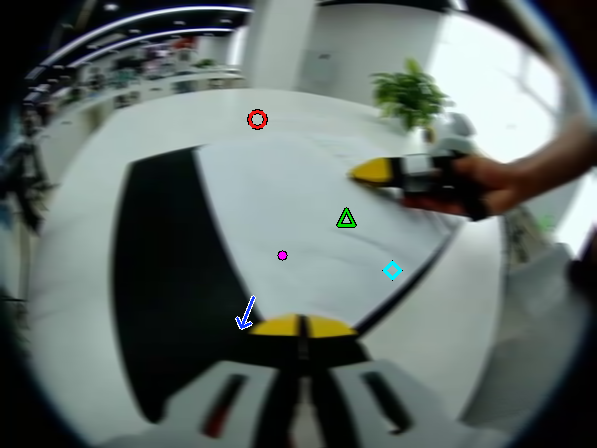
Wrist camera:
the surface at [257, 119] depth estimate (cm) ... 41.0
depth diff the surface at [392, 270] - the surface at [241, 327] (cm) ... 4.9
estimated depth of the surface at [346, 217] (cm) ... 19.8
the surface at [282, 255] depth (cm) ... 15.5
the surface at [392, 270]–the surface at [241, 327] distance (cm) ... 13.3
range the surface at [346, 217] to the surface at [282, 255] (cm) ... 8.2
